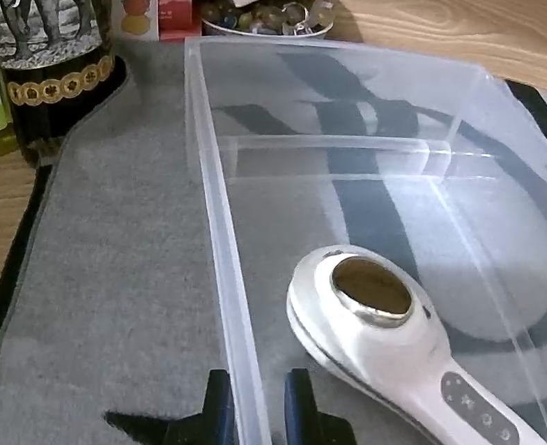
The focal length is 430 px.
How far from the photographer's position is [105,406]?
0.14 m

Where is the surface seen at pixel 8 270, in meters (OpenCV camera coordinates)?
(-0.131, 0.020, 0.183)

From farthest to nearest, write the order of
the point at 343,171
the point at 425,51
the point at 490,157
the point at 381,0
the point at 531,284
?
1. the point at 425,51
2. the point at 381,0
3. the point at 343,171
4. the point at 490,157
5. the point at 531,284

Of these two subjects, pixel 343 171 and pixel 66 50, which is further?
pixel 343 171

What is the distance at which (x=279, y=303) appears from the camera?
7.06 inches

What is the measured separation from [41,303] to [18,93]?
0.382 ft

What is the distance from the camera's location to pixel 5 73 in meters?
0.19

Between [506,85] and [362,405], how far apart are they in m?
0.38

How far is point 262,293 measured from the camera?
0.18 meters

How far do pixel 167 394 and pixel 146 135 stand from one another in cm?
15.5

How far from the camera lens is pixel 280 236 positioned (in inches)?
8.03

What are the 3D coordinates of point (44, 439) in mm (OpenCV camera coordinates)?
(-84, 77, 126)

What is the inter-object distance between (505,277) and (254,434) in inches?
7.14

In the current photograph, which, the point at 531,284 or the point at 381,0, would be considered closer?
the point at 531,284

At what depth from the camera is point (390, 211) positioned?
8.97 inches

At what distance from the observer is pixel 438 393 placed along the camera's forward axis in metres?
0.13

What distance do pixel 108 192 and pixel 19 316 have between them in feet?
0.26

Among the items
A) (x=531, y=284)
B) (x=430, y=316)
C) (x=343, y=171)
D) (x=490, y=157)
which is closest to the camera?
(x=430, y=316)

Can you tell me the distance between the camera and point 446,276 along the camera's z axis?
20.2 cm

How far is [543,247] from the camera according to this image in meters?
0.17

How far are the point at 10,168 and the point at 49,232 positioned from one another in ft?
0.28

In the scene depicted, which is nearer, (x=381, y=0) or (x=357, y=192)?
(x=357, y=192)

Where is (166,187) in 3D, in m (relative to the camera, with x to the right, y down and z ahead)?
(-0.055, -0.019, 0.220)
